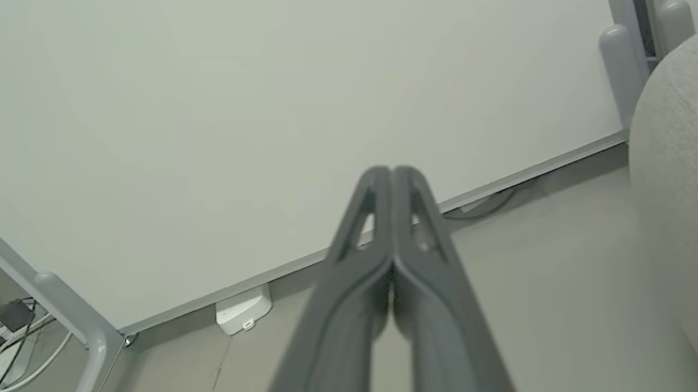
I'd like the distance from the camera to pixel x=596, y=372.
58.3 centimetres
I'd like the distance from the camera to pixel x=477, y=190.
79.9 centimetres
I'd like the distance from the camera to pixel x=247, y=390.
83.9 centimetres
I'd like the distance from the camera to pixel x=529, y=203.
83.6 centimetres
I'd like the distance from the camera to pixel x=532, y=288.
71.2 centimetres
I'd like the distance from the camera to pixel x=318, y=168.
78.4 centimetres
